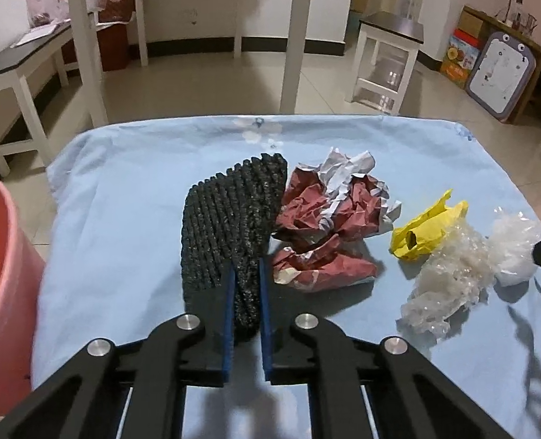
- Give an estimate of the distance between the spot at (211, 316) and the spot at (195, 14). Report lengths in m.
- 1.953 metres
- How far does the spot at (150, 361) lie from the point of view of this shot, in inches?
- 2.4 inches
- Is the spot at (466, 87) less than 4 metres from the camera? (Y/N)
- Y
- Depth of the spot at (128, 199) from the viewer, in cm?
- 21.4 centimetres
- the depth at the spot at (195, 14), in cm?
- 145.8 centimetres
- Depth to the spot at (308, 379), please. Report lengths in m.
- 0.070 metres
